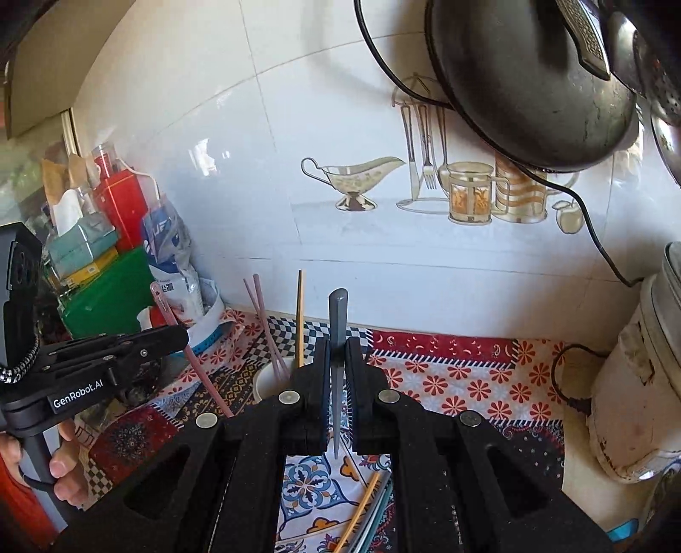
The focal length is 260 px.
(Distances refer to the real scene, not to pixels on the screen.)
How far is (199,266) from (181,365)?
229 mm

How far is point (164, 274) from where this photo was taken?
0.402 meters

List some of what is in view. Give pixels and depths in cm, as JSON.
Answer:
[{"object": "grey chopstick", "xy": [337, 323], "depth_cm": 11.4}]

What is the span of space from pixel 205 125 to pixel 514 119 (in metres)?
0.412

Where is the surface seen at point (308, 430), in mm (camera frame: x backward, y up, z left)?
(-66, -43, 7)

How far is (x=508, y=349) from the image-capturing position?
1.101ft

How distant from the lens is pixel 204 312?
0.482 m

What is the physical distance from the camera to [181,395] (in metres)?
0.430

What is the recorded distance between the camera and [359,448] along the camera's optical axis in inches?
2.64

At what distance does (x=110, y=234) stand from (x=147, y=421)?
16.98 inches

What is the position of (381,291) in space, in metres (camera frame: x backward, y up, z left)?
(-0.394, -0.016, -0.075)

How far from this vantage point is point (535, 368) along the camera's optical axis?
31.1 cm

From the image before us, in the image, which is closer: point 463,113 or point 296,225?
point 463,113

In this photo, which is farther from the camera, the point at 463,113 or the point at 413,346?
the point at 413,346

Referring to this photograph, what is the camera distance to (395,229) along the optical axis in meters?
0.325

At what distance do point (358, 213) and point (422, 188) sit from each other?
3.59 inches

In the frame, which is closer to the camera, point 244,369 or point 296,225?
point 296,225

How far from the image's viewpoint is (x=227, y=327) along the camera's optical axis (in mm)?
544
